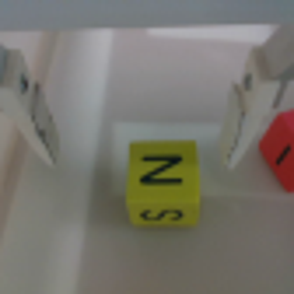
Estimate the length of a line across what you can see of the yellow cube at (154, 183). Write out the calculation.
Actual size ≈ 3.4 cm
Edge pixels: (127, 183), (197, 183)
Size in pixels = 197 - 127 = 70 px
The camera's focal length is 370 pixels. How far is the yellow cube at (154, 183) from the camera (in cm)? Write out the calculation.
Distance from the camera = focal length · actual size / size in pixels = 370 · 3.4 / 70 = 18.0 cm
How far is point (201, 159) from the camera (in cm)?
22.3
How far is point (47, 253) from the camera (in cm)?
19.2
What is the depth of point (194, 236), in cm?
19.8
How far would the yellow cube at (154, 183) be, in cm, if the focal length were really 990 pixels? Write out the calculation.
Distance from the camera = focal length · actual size / size in pixels = 990 · 3.4 / 70 = 48.1 cm
